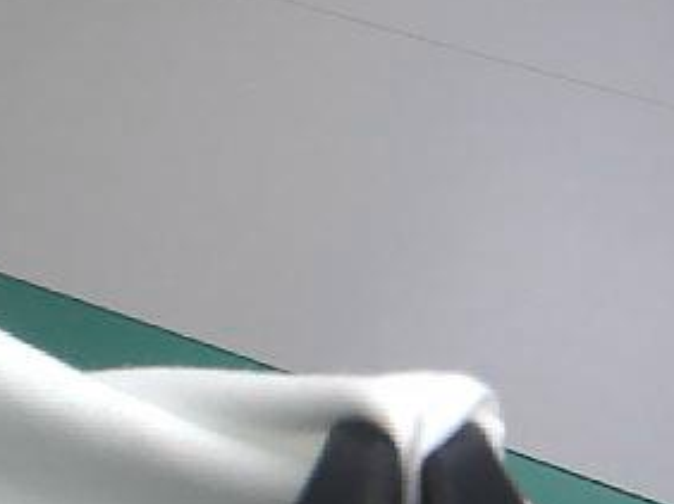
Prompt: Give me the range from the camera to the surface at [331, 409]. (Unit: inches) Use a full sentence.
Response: From the lens, the surface at [331, 409] is about 5.4 in away.

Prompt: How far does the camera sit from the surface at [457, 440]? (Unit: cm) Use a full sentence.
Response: Seen from the camera, the surface at [457, 440] lies at a depth of 11.2 cm.

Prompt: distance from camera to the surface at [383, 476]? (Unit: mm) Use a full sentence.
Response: The surface at [383, 476] lies at roughly 105 mm from the camera.

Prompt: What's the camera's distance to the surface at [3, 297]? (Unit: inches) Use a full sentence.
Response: The camera sees the surface at [3, 297] at a depth of 28.1 in.

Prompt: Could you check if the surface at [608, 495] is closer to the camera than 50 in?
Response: Yes

